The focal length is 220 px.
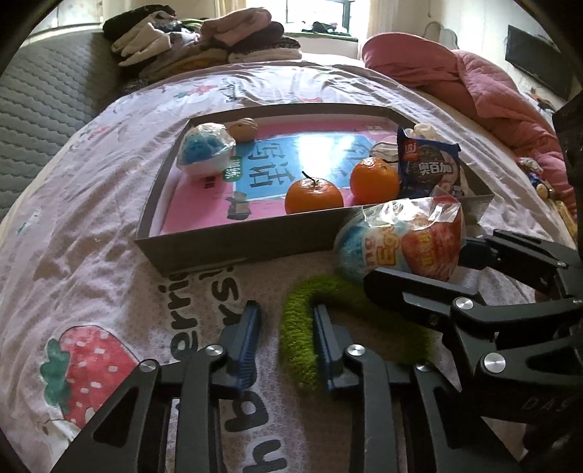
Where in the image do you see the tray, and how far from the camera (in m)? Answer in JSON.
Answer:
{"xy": [233, 244], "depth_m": 0.130}

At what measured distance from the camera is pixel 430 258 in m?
0.091

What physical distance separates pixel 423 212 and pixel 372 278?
1.74 inches

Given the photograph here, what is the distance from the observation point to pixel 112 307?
12.1 centimetres

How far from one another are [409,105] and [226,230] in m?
0.537

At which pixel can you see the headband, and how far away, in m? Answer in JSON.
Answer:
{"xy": [302, 328], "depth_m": 0.105}

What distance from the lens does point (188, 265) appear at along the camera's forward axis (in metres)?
0.137

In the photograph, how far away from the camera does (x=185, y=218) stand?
0.165m

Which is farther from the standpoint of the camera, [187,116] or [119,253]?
[187,116]

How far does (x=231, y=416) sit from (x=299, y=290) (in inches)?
3.05

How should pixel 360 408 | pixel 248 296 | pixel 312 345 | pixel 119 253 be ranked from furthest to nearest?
pixel 119 253 → pixel 248 296 → pixel 312 345 → pixel 360 408

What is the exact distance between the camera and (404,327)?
0.106 m

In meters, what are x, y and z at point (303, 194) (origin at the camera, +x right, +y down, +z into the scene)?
(0.010, -0.034, 0.137)

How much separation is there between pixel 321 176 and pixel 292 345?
0.151 m

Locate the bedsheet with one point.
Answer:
[91,218]

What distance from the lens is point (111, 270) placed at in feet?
0.461

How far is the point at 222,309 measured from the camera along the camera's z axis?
4.87 inches

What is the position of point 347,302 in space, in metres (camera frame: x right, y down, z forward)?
(0.032, 0.029, 0.116)

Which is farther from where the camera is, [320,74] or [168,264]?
[320,74]

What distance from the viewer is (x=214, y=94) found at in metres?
0.392
